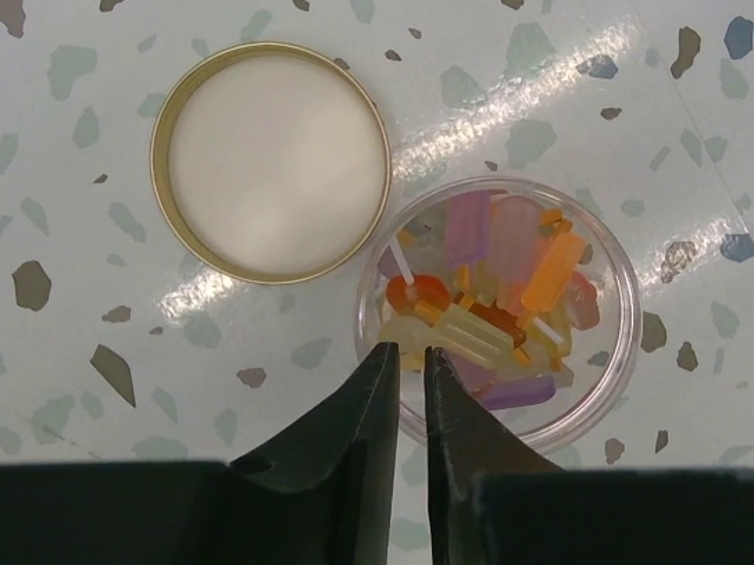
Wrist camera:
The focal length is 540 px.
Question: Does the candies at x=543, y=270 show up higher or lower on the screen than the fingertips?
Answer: higher

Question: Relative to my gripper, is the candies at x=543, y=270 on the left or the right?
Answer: right

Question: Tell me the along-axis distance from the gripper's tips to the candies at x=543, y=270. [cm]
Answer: 3.2 centimetres

